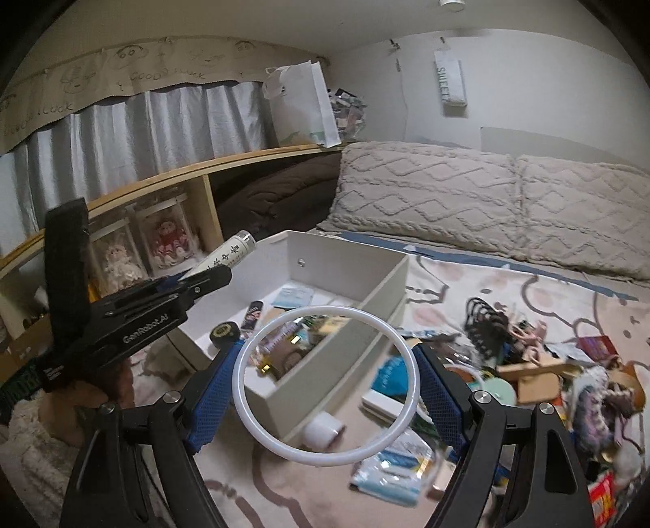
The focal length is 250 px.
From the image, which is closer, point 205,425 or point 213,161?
point 205,425

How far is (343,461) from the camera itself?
7.5cm

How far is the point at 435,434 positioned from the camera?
0.204 metres

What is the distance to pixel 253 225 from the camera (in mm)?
661

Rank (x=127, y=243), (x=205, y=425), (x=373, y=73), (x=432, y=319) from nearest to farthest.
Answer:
(x=205, y=425)
(x=432, y=319)
(x=127, y=243)
(x=373, y=73)

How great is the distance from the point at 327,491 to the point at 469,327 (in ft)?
1.012

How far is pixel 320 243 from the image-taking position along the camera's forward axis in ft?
1.539

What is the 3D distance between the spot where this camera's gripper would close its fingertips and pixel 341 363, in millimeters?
133

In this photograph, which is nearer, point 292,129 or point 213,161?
point 213,161

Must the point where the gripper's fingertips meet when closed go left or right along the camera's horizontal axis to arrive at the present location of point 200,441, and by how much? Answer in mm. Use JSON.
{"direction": "left", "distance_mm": 43}

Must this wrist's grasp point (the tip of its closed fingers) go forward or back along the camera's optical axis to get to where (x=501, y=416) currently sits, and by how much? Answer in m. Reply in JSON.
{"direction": "back", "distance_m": 0.072}

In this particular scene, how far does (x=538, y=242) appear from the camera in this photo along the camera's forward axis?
0.537m

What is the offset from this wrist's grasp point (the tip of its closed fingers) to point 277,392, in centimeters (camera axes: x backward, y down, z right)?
(-4.1, 4.7, -3.8)

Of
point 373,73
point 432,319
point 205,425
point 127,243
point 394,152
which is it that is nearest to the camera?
point 205,425

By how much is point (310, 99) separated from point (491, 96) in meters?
0.846

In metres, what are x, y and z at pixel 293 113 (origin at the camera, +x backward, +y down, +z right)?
(-0.832, -0.662, -0.135)

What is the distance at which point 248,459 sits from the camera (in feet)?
0.678

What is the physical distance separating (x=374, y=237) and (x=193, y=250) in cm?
55.8

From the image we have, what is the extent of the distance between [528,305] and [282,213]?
26.45 inches

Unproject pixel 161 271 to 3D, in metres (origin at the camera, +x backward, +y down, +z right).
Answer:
(-0.622, -0.024, -0.487)

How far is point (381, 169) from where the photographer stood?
78.7cm

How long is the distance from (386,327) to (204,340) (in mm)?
356

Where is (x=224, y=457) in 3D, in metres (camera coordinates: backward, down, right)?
(-0.206, 0.193, -0.112)

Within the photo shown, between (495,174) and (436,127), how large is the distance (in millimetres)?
580

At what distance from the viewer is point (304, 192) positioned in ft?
2.550

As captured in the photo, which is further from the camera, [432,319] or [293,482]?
[432,319]

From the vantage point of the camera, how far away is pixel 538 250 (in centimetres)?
53.2
